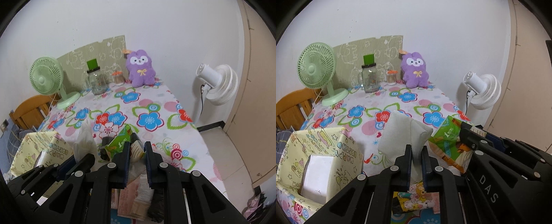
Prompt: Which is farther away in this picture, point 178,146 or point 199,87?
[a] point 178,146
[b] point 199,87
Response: b

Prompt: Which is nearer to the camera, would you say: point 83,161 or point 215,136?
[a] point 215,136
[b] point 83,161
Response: b

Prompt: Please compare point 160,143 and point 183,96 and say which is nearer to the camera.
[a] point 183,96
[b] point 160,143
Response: b

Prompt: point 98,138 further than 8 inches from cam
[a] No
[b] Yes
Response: b

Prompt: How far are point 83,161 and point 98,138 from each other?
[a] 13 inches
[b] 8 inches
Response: b

